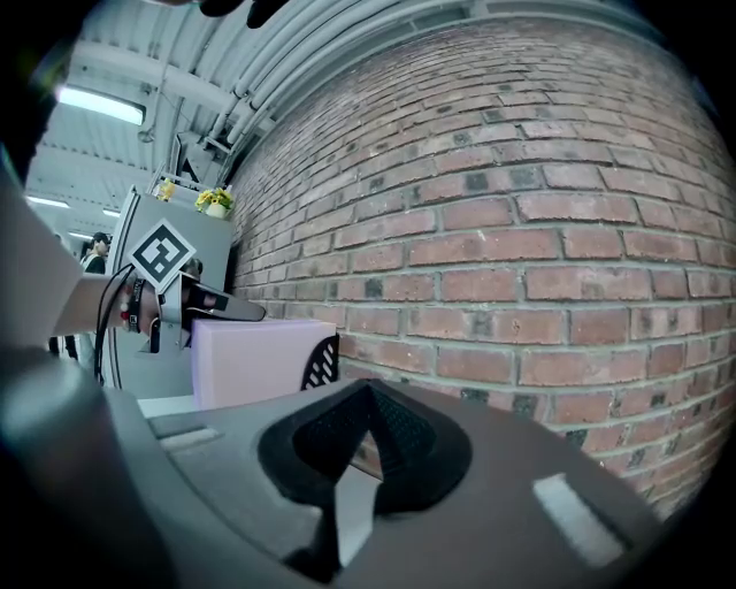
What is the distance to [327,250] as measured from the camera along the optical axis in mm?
409

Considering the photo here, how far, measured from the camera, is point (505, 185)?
214 mm

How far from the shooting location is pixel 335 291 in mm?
382

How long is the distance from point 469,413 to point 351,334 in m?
0.29

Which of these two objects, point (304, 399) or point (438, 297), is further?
point (438, 297)

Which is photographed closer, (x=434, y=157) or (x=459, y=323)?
(x=459, y=323)

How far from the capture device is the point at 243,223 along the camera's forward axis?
34.02 inches

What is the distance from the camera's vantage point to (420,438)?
61 mm

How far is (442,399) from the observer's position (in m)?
0.08

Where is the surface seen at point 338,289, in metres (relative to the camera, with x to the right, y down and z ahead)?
(-0.066, -0.008, 0.378)

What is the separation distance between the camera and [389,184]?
0.34m

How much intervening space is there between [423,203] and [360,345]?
29.6 cm

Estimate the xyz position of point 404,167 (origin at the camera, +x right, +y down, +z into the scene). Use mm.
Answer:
(76, -268, 320)

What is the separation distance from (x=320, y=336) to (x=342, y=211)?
29.7cm

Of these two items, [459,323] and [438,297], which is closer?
[459,323]

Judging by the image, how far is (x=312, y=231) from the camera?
454 mm

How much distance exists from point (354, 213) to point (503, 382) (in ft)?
1.40

